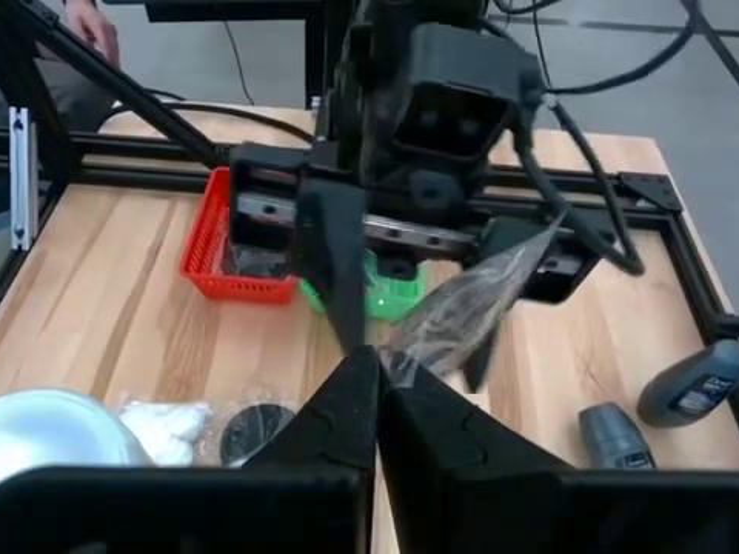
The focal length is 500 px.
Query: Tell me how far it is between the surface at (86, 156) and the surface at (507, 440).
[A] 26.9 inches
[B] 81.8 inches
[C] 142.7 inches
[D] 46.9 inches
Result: A
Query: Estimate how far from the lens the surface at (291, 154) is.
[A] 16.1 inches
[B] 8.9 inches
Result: B
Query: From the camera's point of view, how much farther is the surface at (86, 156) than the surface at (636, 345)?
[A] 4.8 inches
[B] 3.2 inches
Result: B
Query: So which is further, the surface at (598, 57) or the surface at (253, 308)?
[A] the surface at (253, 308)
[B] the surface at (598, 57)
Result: B
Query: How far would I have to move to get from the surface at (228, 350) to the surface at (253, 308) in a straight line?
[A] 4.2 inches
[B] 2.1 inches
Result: B
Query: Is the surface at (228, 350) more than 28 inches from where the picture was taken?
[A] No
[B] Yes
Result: A
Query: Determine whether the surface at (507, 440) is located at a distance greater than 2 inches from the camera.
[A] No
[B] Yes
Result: B
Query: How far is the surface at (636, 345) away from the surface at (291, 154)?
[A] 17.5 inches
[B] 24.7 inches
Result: A
